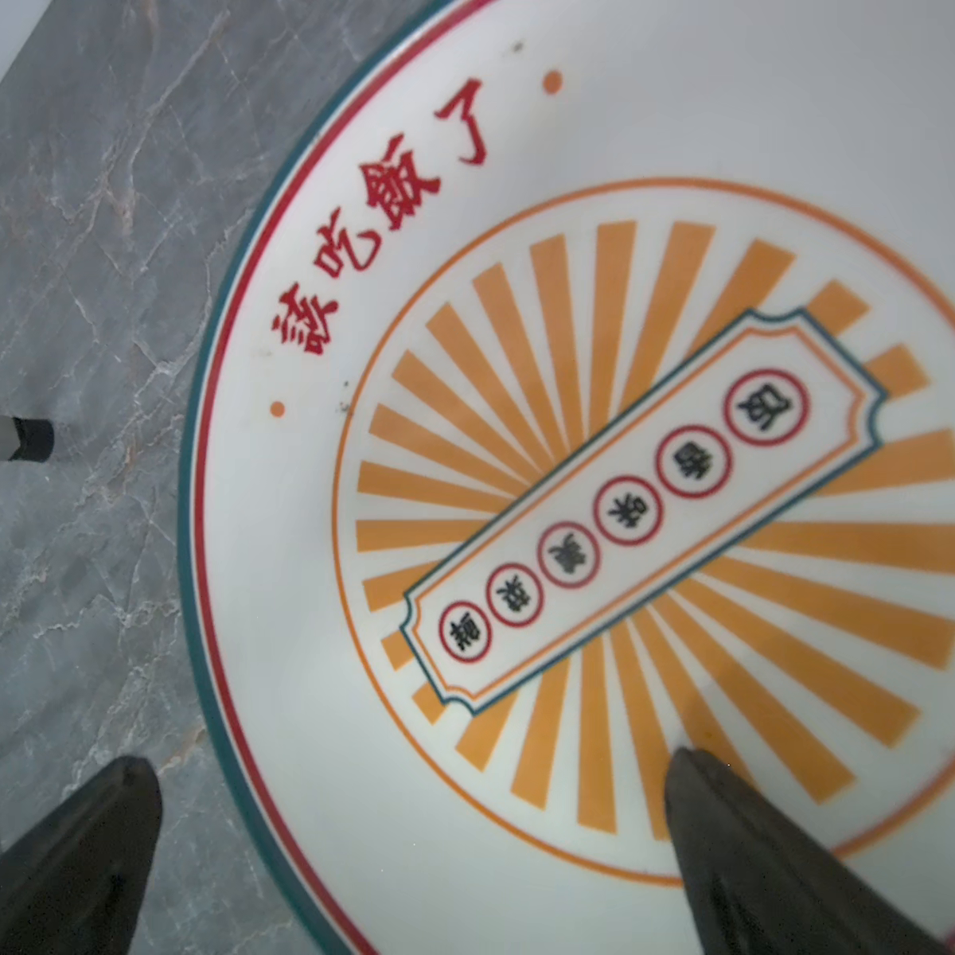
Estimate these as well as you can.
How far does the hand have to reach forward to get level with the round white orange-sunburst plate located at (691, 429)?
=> About 2.9 cm.
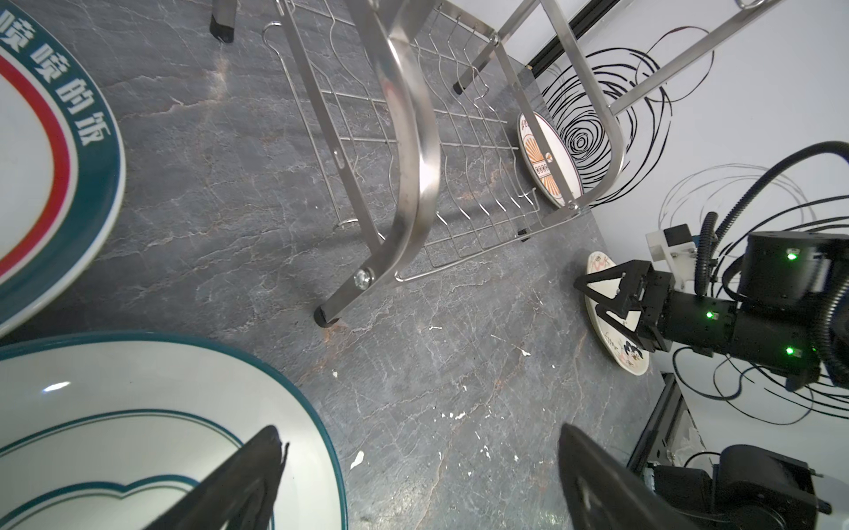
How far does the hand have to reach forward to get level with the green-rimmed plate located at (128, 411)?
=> About 3.3 cm.
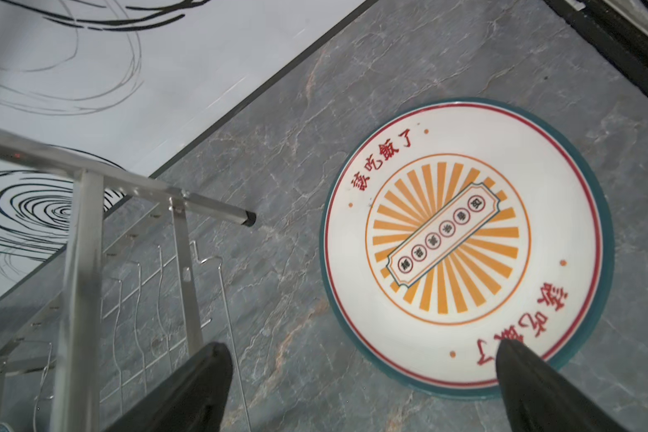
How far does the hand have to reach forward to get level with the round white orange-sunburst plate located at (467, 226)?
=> About 11.5 cm.
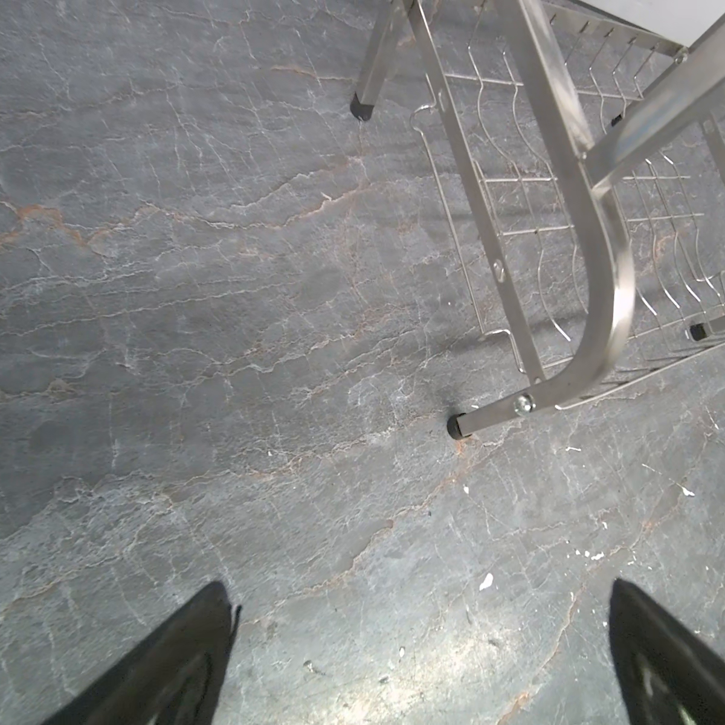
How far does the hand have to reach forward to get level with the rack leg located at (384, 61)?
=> About 25.7 cm.
